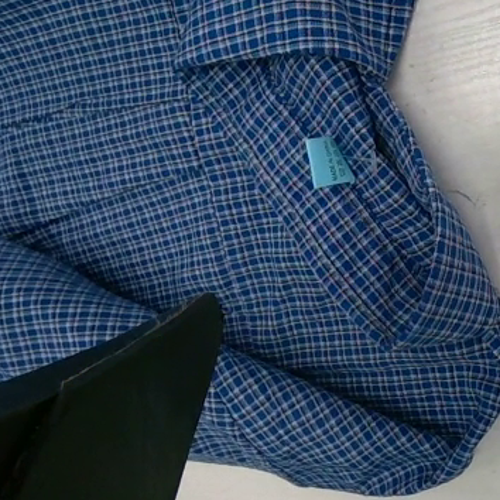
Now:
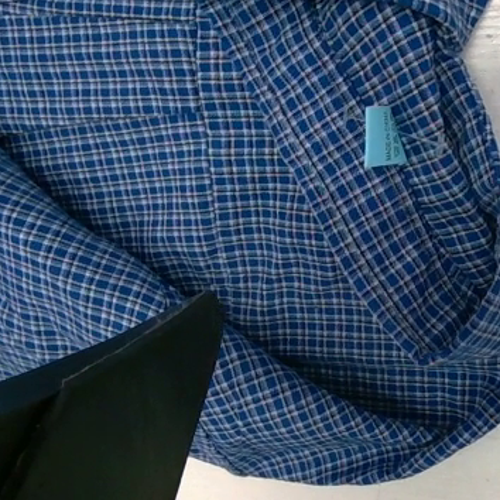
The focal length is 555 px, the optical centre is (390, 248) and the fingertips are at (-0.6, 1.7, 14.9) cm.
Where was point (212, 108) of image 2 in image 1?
[210, 163]
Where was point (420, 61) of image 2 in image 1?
[344, 95]
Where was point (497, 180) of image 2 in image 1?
[424, 181]
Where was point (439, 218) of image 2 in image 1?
[393, 223]
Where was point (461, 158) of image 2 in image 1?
[397, 169]
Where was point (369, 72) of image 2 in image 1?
[313, 112]
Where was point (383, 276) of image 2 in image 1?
[352, 279]
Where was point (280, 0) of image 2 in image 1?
[243, 69]
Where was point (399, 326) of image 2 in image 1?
[367, 320]
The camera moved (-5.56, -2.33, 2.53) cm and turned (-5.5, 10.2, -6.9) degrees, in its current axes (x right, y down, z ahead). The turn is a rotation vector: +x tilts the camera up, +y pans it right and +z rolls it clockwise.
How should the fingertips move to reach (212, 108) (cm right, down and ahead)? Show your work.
In image 1: (210, 163)
Lens distortion: small
Corrected for the turn = (210, 163) rotated by (5.5, -10.2, 6.9) degrees = (104, 69)
Parallax in x = 104 - 212 = -108 px
Pixels from centre = 104 - 390 = -286 px
Depth = (focal length · move right - pixels from centre · move ahead) / parallax = (555 · (-5.56) - (-286) · 2.53) / (-108) = (-3085.8 - (-723.58)) / (-108) = -2362.22 / (-108) = 21.9 cm
Right of the camera = (x - centre x) · depth / focal length = (212 - 390) · 21.9 / 555 = -7.0 cm
Down from the camera = (y - centre y) · depth / focal length = (108 - 248) · 21.9 / 555 = -5.5 cm
From the fingertips = (right, down, depth) - fingertips = (-7.0, -5.5, 21.9) - (-0.6, 1.7, 14.9) = (-6.4, -7.2, 7.0) cm
Is that point where the fingertips would close? no
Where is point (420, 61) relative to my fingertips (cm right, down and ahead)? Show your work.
In image 1: (344, 95)
Lens distortion: small
Corrected for the turn = (344, 95) rotated by (5.5, -10.2, 6.9) degrees = (262, 20)
Parallax in x = 262 - 420 = -158 px
Pixels from centre = 262 - 390 = -128 px
Depth = (focal length · move right - pixels from centre · move ahead) / parallax = (555 · (-5.56) - (-128) · 2.53) / (-158) = (-3085.8 - (-323.84)) / (-158) = -2761.96 / (-158) = 17.5 cm
Right of the camera = (x - centre x) · depth / focal length = (420 - 390) · 17.5 / 555 = 0.9 cm
Down from the camera = (y - centre y) · depth / focal length = (61 - 248) · 17.5 / 555 = -5.9 cm
From the fingertips = (right, down, depth) - fingertips = (0.9, -5.9, 17.5) - (-0.6, 1.7, 14.9) = (1.5, -7.6, 2.6) cm
Is that point where the fingertips would close? no
